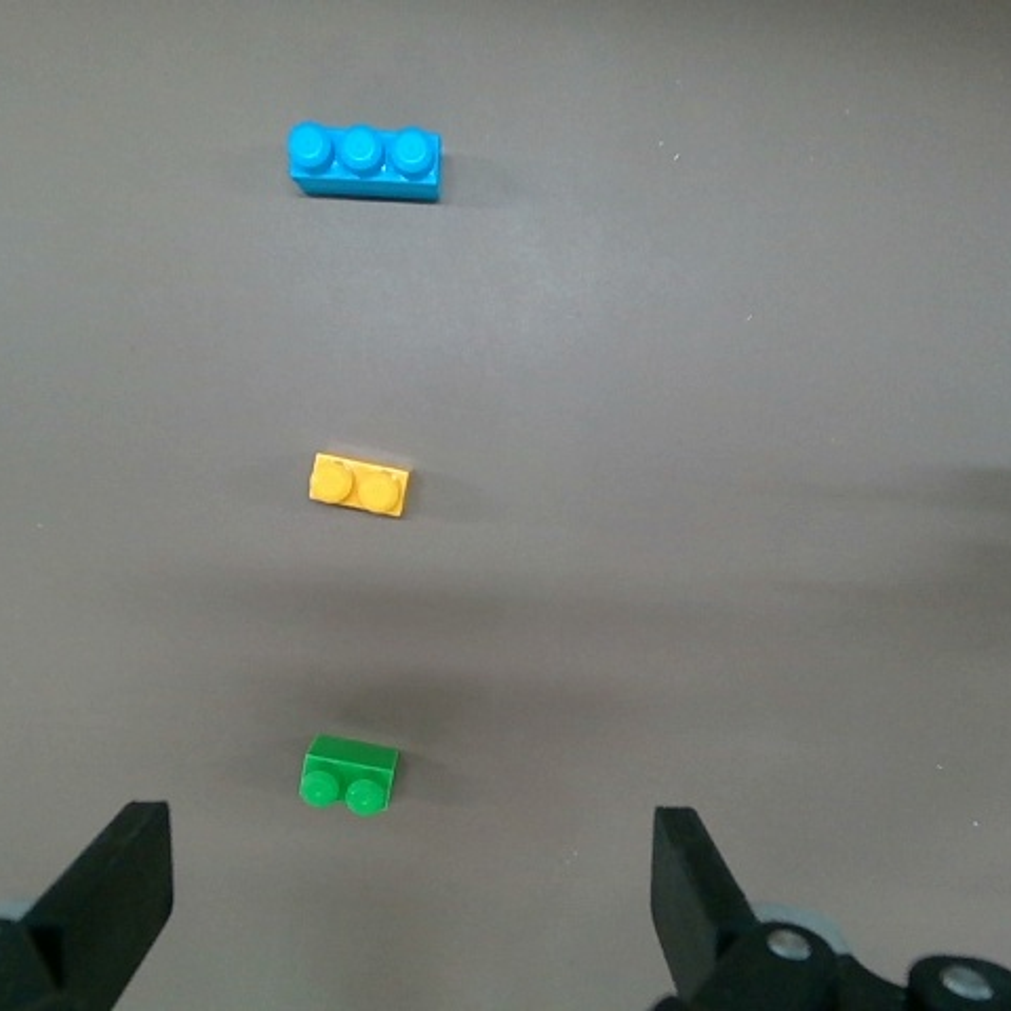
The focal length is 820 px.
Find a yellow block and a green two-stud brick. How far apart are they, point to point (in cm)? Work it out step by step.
Yellow block: at (361, 485), depth ≈ 53.5 cm
Green two-stud brick: at (350, 776), depth ≈ 56.6 cm
Offset in the image plane ≈ 20.1 cm
Depth offset = 56.6 − 53.5 = 3.1 cm
Distance = √(offset in the image plane² + depth offset²) = √(20.1² + 3.1²) = 20.3 cm
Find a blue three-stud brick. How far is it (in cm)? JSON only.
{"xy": [367, 163], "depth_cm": 51.1}
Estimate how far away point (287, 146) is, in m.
0.549
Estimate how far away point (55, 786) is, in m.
0.611
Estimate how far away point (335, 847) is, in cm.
61.6
